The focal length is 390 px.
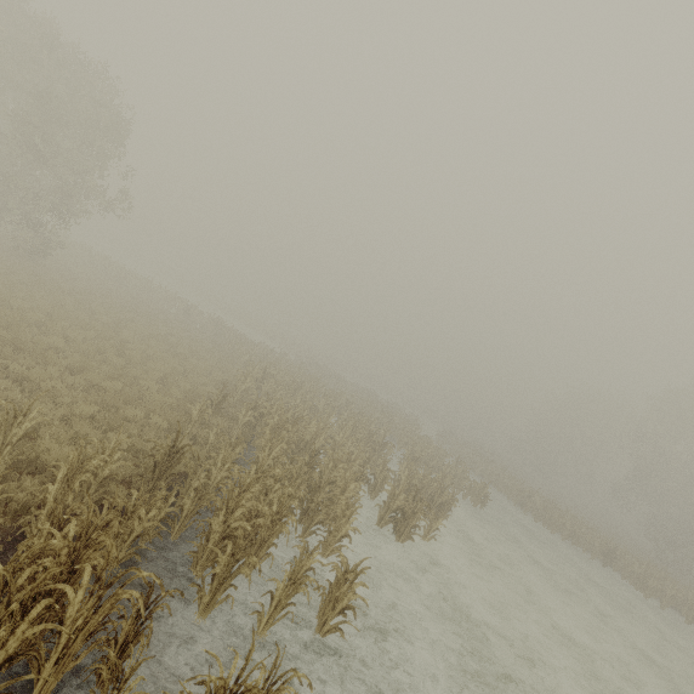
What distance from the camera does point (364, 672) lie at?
7.12 metres

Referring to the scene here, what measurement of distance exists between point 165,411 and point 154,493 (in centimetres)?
574

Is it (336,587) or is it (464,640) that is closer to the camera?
(336,587)

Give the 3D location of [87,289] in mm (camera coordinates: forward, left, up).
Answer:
(23203, 15943, 3504)

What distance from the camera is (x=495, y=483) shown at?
34.9 meters

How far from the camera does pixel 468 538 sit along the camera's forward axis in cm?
1793

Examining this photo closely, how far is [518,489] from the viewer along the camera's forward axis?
3122 centimetres

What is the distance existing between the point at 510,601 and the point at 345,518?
8676 millimetres

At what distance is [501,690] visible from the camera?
8894 millimetres

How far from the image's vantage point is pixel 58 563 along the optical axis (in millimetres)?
4337

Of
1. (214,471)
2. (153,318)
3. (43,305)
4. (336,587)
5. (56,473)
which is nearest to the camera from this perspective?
(56,473)

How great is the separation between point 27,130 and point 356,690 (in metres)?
26.3

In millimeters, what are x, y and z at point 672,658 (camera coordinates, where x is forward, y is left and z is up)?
(16934, -13768, -13228)

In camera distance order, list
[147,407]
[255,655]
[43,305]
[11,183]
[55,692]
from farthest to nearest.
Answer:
[11,183] > [43,305] > [147,407] > [255,655] > [55,692]

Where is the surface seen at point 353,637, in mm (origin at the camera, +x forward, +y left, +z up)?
(7824, -117, -5906)

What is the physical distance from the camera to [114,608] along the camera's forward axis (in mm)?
4378

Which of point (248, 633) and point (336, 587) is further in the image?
point (336, 587)

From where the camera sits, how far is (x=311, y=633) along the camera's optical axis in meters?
7.27

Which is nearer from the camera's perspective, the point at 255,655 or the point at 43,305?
the point at 255,655

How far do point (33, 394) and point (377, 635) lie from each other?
9721 mm

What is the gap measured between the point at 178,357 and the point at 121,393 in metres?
6.73

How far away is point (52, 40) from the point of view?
2010 cm
